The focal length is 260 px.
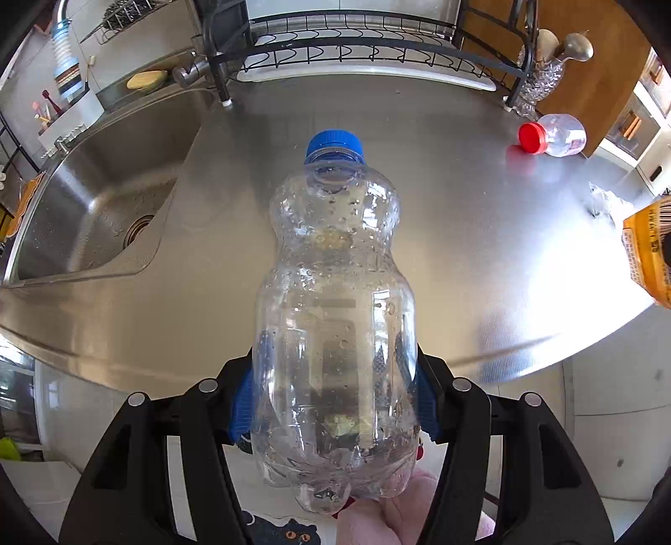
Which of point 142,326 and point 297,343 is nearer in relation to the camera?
point 297,343

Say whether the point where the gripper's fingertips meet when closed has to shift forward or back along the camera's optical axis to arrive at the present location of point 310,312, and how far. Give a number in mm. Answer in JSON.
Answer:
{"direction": "back", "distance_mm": 55}

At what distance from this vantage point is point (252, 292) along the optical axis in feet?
0.535

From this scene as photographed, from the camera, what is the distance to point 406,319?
0.084 meters

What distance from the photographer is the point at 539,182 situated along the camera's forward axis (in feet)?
0.688

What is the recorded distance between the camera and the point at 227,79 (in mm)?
233

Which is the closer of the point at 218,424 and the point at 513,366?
the point at 218,424

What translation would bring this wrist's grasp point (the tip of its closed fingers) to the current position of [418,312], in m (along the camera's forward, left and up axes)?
(0.026, -0.052, 0.008)

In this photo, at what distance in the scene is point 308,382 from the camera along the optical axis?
70 mm

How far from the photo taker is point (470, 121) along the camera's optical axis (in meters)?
0.247

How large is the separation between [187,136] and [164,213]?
0.357 m

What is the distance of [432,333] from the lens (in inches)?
5.95

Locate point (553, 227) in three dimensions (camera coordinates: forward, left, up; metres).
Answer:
(0.185, -0.215, 0.042)

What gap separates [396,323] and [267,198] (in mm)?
154

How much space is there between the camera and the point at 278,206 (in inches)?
3.77

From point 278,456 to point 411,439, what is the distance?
0.149 feet

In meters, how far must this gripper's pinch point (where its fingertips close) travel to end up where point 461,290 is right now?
0.094

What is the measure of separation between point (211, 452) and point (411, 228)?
0.579ft

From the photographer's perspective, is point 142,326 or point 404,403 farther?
point 142,326

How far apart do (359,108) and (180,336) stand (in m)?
0.277

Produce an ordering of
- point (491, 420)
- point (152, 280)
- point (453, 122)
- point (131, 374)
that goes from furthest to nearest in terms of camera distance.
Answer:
1. point (453, 122)
2. point (152, 280)
3. point (131, 374)
4. point (491, 420)

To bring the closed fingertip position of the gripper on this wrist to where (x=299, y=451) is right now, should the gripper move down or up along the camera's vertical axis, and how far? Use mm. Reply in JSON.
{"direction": "down", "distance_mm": 21}

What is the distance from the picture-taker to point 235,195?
0.197 metres

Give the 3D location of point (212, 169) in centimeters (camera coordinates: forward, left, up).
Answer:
(21.2, 11.7, 9.6)

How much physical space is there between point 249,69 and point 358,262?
1.044 feet

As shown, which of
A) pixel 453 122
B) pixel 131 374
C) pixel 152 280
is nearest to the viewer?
pixel 131 374

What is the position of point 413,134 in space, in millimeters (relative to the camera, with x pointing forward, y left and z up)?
(228, -78, 137)
